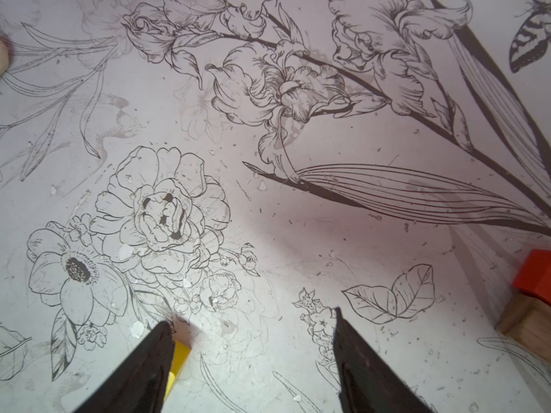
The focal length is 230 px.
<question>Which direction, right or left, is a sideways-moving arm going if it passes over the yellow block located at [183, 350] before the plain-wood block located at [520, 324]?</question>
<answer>right</answer>
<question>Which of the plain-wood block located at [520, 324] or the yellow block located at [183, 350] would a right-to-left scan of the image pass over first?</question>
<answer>the plain-wood block</answer>
